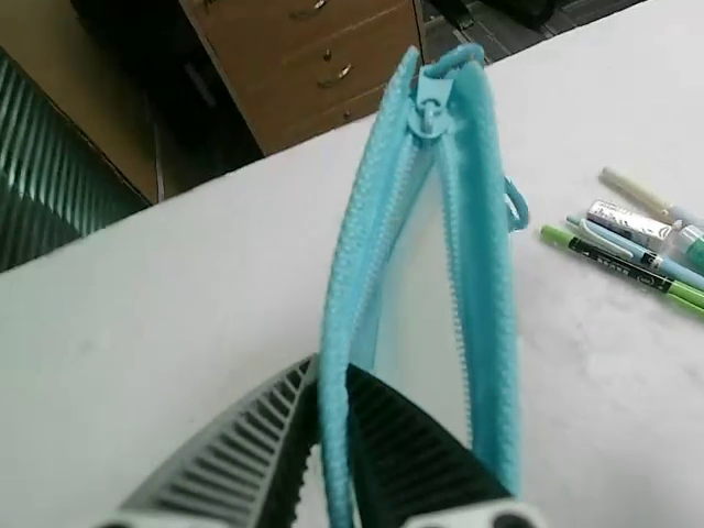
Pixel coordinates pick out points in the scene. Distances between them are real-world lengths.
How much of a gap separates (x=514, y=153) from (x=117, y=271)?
42.0 centimetres

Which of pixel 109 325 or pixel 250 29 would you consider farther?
pixel 250 29

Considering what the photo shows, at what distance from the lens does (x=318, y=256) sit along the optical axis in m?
0.46

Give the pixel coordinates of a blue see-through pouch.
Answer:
(440,265)

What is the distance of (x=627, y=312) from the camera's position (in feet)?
1.15

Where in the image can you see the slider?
(429, 105)

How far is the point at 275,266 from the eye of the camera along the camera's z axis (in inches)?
18.50

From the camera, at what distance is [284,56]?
1.27m

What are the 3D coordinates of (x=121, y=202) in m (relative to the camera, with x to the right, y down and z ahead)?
(-0.563, -0.153, 1.214)

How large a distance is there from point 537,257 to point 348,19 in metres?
1.09

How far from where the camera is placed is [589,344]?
34.5 centimetres

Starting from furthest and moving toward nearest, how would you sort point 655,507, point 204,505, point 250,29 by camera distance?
point 250,29
point 655,507
point 204,505

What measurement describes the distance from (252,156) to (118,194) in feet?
2.23

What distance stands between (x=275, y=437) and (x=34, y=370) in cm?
48.8

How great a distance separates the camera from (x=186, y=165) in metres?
1.69

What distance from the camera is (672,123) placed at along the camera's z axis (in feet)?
1.40

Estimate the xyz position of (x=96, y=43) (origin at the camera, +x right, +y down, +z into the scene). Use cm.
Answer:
(-72.1, -62.6, 140.2)

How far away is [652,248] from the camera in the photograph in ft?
1.21

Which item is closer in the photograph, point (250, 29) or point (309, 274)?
point (309, 274)
